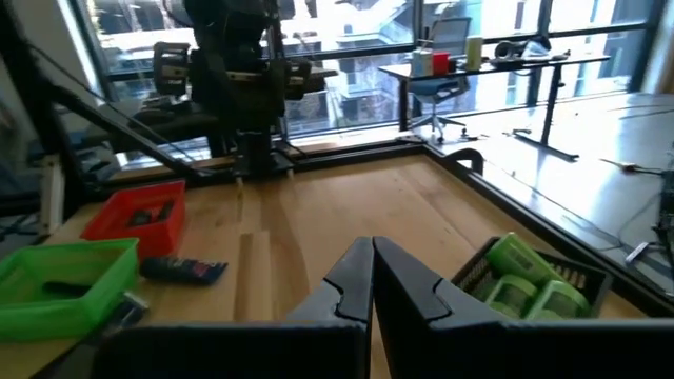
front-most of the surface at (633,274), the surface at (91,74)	the surface at (633,274)
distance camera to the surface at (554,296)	0.29 m
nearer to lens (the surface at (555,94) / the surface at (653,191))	the surface at (653,191)
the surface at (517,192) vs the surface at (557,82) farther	the surface at (557,82)
